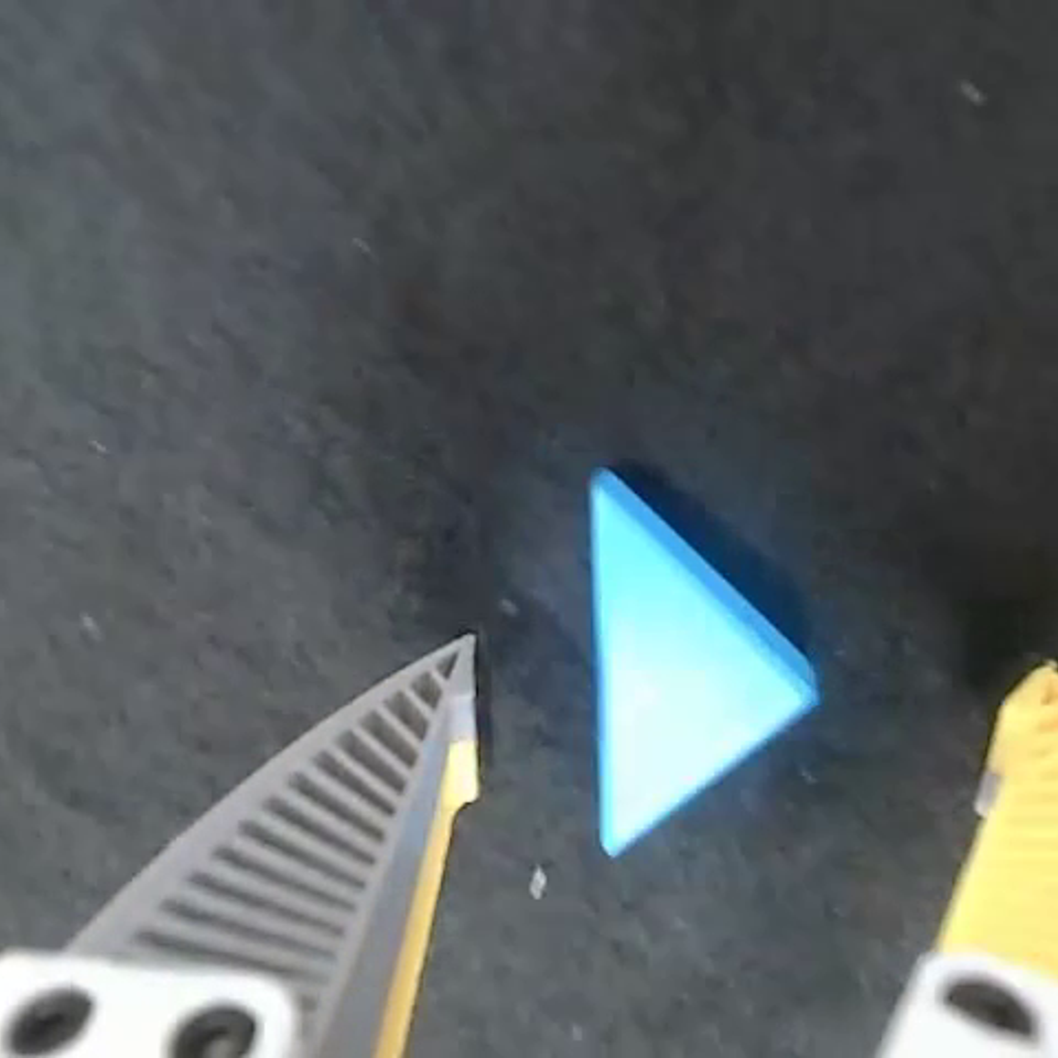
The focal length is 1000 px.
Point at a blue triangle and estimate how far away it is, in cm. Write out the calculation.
Location: (704, 682)
Edges: (595, 663), (802, 657)
Size in pixels = √((802 - 595)² + (663 - 657)²) = 207 px
Actual size ≈ 2.3 cm
Depth = focal length · actual size / size in pixels = 1000 · 2.3 / 207 = 11.1 cm
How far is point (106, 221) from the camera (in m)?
0.105
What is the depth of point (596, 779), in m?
0.125
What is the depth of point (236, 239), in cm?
10.4
